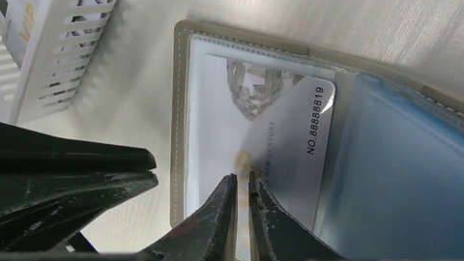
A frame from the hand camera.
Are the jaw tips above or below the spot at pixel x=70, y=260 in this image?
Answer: Above.
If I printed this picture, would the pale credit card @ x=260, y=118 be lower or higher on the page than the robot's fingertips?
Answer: Higher.
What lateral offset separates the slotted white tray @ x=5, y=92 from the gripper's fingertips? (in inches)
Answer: 6 in to the left.
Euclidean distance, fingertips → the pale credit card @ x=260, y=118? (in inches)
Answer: Around 1 in.
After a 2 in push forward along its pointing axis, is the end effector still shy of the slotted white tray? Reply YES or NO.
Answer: YES.
